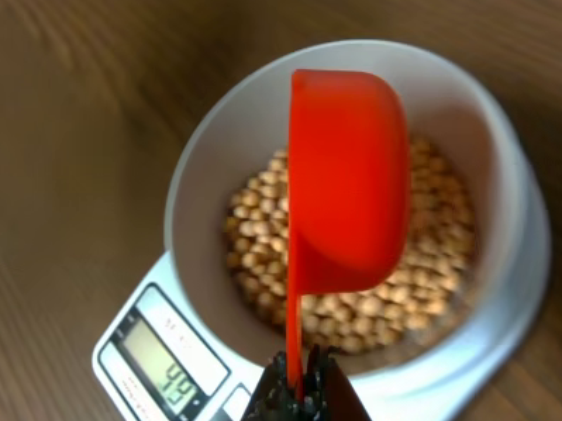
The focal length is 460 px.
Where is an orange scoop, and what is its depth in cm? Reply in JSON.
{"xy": [348, 148], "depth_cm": 10.5}
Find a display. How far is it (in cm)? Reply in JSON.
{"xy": [173, 385], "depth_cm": 22.4}
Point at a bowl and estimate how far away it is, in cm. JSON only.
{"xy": [452, 111], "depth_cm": 15.6}
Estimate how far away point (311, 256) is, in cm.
10.6
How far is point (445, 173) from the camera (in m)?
0.178
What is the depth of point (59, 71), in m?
0.356
